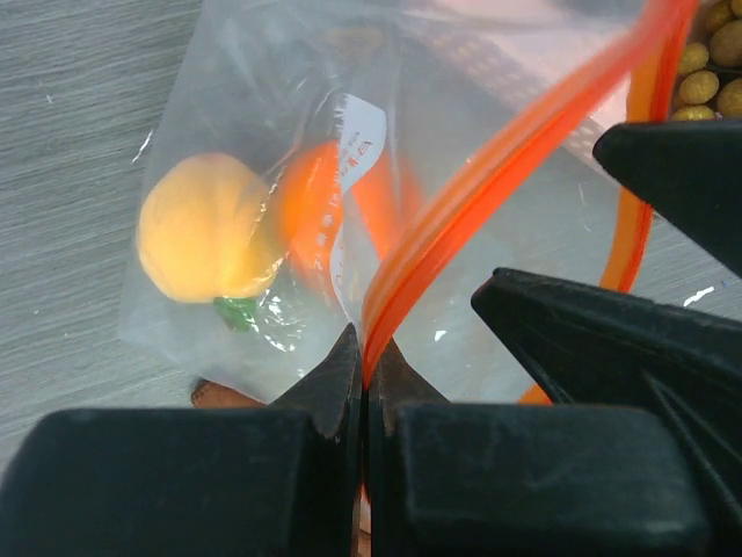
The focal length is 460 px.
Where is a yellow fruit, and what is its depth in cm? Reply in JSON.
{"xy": [206, 248], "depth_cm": 27.5}
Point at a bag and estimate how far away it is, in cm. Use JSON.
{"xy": [343, 144], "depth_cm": 29.8}
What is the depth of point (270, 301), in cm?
31.4
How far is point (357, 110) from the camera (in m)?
0.299
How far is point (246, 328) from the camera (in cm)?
31.9
